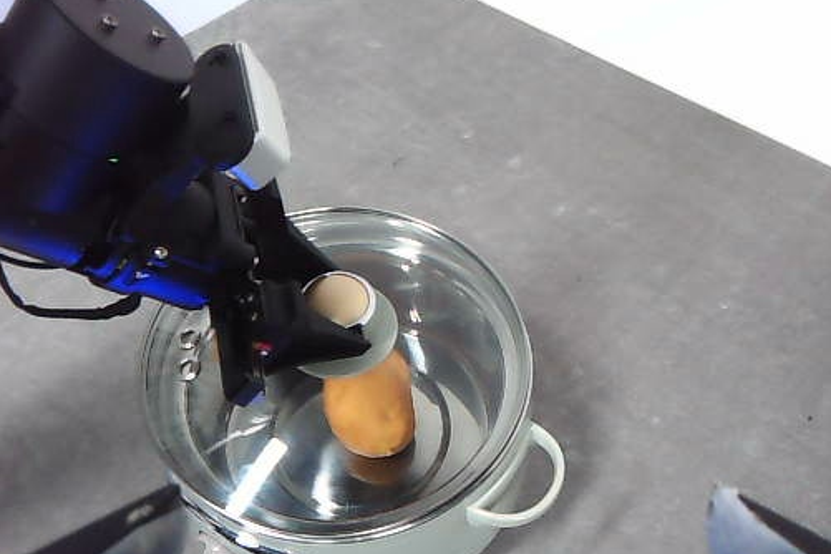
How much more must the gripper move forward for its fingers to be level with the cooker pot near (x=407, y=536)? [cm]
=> 24.2
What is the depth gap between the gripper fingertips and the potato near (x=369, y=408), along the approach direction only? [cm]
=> 33.3
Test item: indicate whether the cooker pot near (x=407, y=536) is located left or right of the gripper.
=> left
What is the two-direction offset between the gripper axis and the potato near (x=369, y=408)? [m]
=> 0.053 to the left, 0.137 down
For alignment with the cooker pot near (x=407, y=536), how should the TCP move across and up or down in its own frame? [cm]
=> 2.4 to the left, 17.4 down
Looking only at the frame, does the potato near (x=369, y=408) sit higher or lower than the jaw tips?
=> higher
